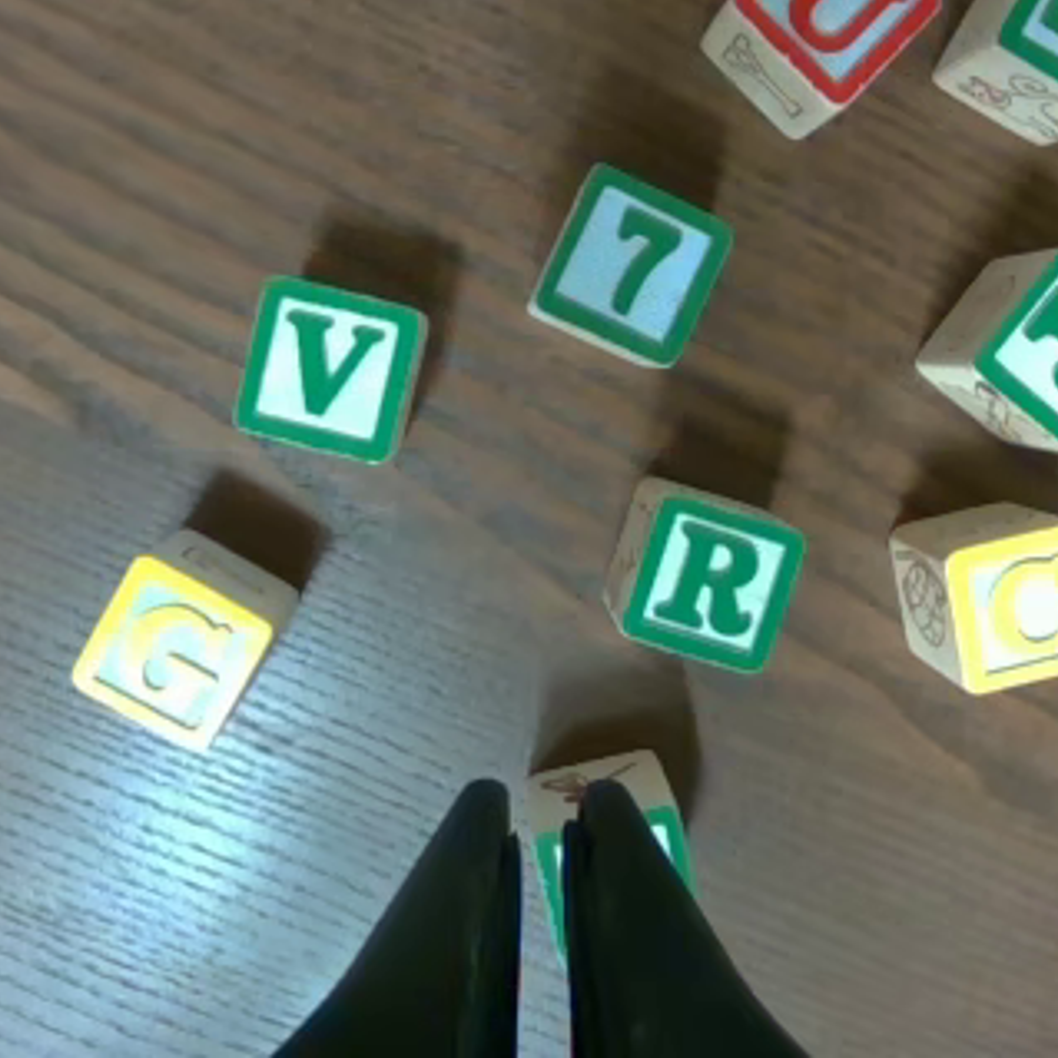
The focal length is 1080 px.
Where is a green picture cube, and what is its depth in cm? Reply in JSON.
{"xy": [645, 247], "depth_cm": 20.2}
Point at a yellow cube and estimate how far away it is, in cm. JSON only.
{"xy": [197, 615], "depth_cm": 20.5}
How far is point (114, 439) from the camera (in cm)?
23.1
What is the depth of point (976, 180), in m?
0.233
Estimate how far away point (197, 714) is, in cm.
20.6
